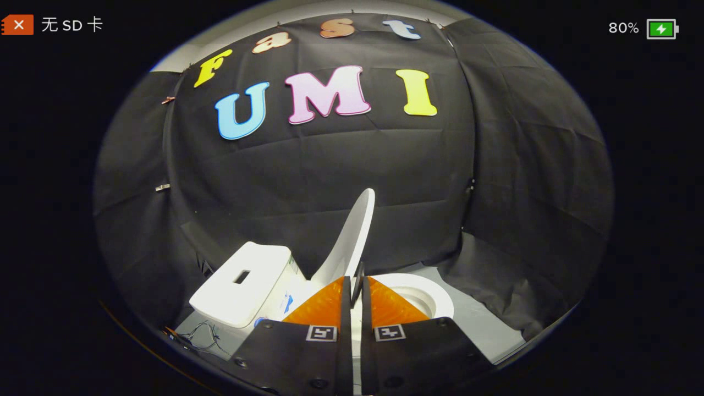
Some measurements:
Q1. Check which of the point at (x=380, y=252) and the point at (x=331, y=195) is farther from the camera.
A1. The point at (x=380, y=252)

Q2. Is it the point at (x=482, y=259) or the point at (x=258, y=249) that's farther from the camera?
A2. The point at (x=482, y=259)

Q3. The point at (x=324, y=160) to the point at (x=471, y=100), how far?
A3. About 92.0 centimeters

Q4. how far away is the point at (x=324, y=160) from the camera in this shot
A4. About 78.8 centimeters

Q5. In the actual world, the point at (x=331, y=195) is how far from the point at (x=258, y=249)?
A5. About 45.1 centimeters

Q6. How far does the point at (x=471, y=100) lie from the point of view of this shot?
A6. About 68.2 centimeters

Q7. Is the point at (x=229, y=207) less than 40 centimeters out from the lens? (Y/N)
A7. N

